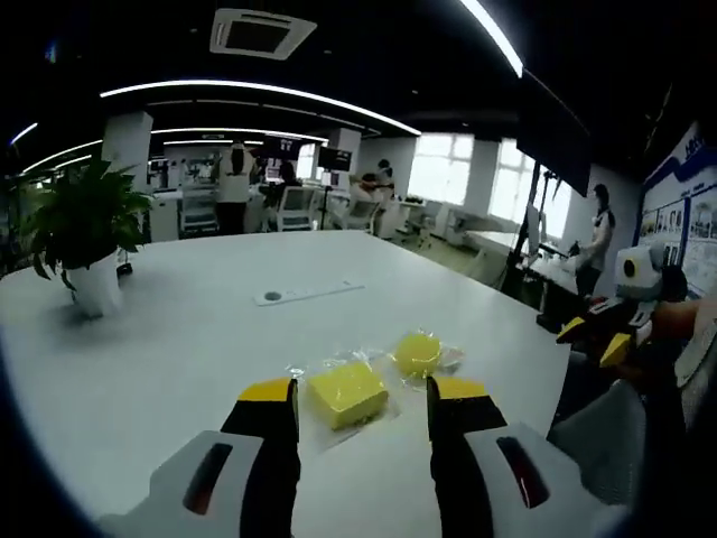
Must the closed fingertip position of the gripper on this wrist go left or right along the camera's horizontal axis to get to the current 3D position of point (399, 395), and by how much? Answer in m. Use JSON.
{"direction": "right", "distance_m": 0.057}

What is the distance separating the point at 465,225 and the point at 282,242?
4.54 metres

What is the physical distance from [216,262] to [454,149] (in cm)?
559.2

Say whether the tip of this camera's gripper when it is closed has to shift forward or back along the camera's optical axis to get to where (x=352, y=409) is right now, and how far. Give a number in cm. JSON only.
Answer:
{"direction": "forward", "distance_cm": 12.4}

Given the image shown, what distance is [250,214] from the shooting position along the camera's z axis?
2.70 meters

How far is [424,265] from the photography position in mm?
933

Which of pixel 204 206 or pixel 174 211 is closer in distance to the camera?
pixel 174 211

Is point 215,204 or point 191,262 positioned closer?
point 191,262

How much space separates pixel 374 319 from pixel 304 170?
23.919ft

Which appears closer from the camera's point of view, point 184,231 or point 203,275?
point 203,275

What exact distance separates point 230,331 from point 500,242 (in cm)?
229.2

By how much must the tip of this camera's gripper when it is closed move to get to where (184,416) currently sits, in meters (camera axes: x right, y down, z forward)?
(-0.229, 0.139, 0.071)

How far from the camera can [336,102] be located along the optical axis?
3.69 metres

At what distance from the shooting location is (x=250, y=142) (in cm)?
527.4

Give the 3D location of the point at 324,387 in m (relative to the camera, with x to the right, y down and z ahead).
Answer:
(-0.049, 0.148, 0.270)

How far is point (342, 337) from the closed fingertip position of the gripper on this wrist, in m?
0.32

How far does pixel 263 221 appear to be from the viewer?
116.34 inches

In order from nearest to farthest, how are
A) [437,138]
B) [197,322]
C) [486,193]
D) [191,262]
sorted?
1. [197,322]
2. [191,262]
3. [486,193]
4. [437,138]

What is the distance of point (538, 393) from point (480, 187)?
5.11 meters

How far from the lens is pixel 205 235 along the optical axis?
2.51 meters

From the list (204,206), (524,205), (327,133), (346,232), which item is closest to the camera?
(346,232)

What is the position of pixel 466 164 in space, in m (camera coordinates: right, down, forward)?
(2.327, -2.366, 4.605)

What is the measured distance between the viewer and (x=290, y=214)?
8.777 feet

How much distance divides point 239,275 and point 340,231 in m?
0.74

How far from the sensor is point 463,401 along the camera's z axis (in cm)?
7.4

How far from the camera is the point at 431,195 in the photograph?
17.648ft

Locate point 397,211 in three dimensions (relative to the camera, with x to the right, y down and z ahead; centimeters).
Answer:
(66.3, -113.4, 450.7)
